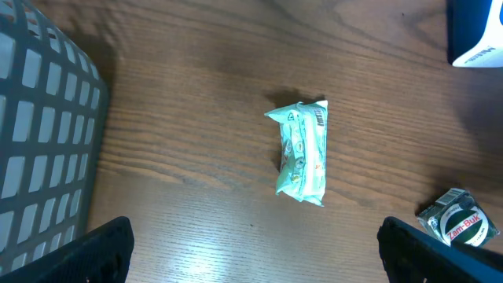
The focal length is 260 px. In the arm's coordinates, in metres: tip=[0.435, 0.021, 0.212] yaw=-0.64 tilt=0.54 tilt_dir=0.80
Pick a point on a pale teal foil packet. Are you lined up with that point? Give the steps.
Pale teal foil packet: pixel (301, 118)
Spot straight below the gripper: (238, 184)
Error right in the picture ≈ 0.068 m
Error up in the picture ≈ 0.077 m
Picture right, in the arm's axes = (cos(yaw), sin(yaw)) = (cos(-0.64), sin(-0.64)) = (0.802, -0.597)
Picture up, in the arm's axes = (-sin(yaw), cos(yaw)) = (0.597, 0.802)
Move = error right * picture right + error up * picture up = 0.068 * (0.802, -0.597) + 0.077 * (0.597, 0.802) = (0.101, 0.021) m
Goal = tip + move = (0.435, 0.021) + (0.101, 0.021) = (0.536, 0.042) m
Distance to move = sqrt(0.101^2 + 0.021^2) = 0.103 m
Lined up (within 0.02 m)? 0.103 >= 0.02, so no
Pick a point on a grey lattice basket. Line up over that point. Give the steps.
Grey lattice basket: pixel (53, 90)
Spot straight below the gripper: (238, 184)
Error right in the picture ≈ -0.142 m
Error up in the picture ≈ 0.079 m
Picture right, in the arm's axes = (cos(yaw), sin(yaw)) = (cos(-0.64), sin(-0.64)) = (0.802, -0.597)
Picture up, in the arm's axes = (-sin(yaw), cos(yaw)) = (0.597, 0.802)
Move = error right * picture right + error up * picture up = -0.142 * (0.802, -0.597) + 0.079 * (0.597, 0.802) = (-0.067, 0.148) m
Goal = tip + move = (0.435, 0.021) + (-0.067, 0.148) = (0.368, 0.169) m
Distance to move = sqrt((-0.067)^2 + 0.148^2) = 0.162 m
Lined up to begin with (within 0.02 m)? 0.162 >= 0.02, so no
